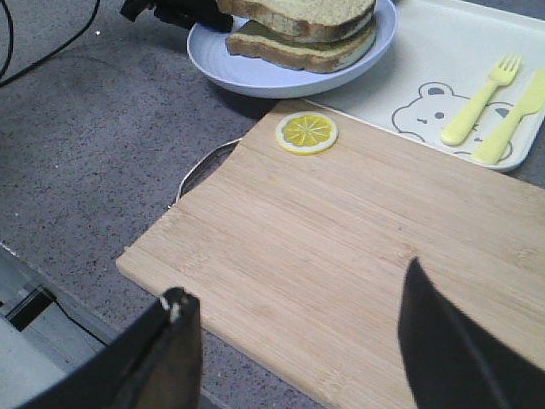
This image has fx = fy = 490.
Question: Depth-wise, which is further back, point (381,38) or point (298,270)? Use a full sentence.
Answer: Comparing how far point (381,38) and point (298,270) are from the camera, the farther is point (381,38).

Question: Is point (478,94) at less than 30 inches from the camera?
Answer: Yes

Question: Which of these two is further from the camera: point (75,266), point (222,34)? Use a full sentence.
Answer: Comparing point (75,266) with point (222,34), the object at greater depth is point (222,34).

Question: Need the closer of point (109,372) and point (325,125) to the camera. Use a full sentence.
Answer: Of point (109,372) and point (325,125), nearest the camera position is point (109,372).

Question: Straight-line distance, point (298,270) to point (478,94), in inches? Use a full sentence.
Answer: Point (478,94) lies at a distance from point (298,270) of about 10.9 inches.

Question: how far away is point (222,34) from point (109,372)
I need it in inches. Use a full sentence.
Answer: Point (222,34) lies at a distance from point (109,372) of about 20.7 inches.

